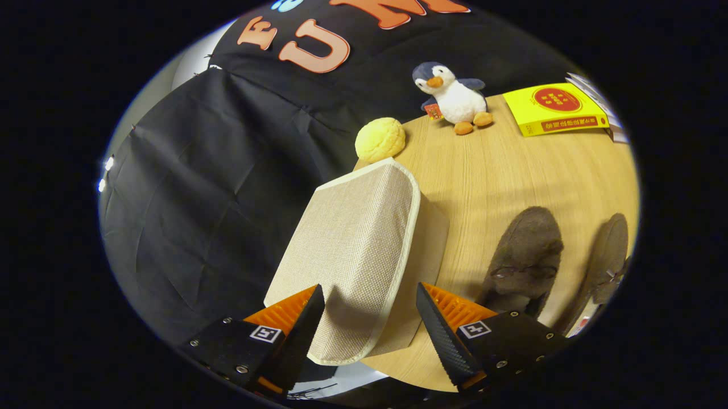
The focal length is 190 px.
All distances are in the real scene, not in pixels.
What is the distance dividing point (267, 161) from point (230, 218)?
0.35m

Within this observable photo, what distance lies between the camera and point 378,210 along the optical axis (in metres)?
0.17

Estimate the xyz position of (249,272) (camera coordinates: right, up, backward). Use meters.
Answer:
(-0.519, -0.300, -0.648)

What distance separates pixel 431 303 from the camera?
0.11 meters

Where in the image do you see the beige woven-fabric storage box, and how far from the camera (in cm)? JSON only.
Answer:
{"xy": [358, 250], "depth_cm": 15.6}

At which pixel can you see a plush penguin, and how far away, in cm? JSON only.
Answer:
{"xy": [455, 97], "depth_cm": 31.9}

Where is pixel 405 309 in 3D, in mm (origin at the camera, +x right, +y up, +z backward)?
(42, -133, -191)

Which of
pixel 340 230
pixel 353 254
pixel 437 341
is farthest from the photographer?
pixel 340 230

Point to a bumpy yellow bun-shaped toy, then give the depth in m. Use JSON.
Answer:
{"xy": [380, 139], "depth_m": 0.480}

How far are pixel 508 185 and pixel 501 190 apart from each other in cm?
1.8

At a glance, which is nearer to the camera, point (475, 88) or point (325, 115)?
point (475, 88)

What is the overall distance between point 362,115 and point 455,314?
0.99 m

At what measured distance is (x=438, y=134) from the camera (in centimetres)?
45.9

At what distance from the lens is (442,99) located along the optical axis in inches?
13.63

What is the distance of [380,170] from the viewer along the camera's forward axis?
7.99 inches

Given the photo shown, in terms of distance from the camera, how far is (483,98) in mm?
304

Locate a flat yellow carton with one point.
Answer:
[555, 108]

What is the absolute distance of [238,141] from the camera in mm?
682

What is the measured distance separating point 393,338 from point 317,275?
0.427 ft

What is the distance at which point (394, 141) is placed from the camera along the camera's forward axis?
1.587ft

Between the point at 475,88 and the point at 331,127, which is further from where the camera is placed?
the point at 331,127
